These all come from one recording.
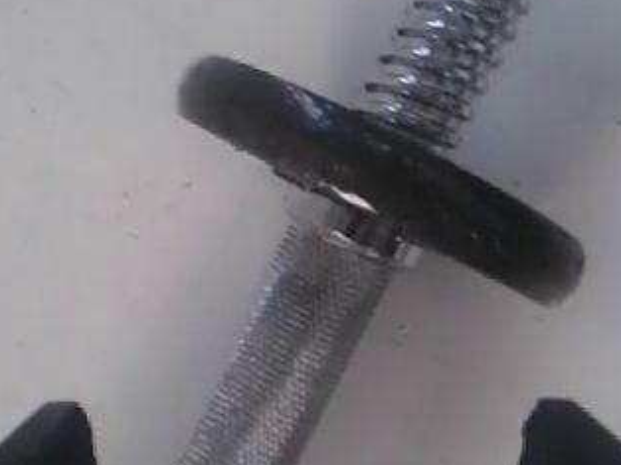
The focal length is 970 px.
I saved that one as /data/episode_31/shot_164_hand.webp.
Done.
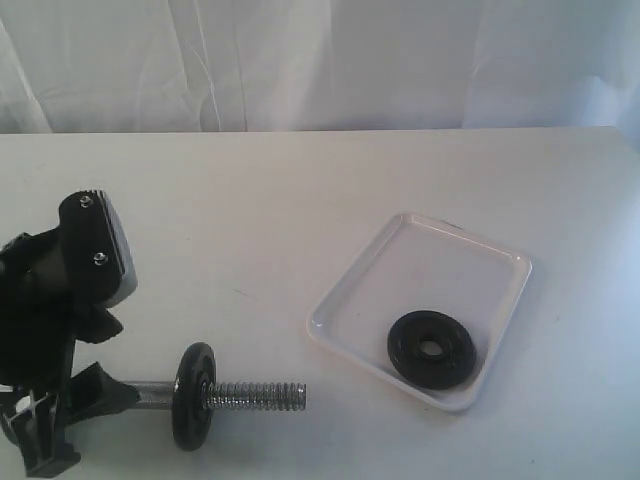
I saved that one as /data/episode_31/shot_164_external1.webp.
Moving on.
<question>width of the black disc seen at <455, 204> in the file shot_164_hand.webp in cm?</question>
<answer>Roughly 1.4 centimeters.</answer>
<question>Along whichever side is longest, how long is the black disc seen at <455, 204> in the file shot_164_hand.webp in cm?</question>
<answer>Roughly 8.2 centimeters.</answer>
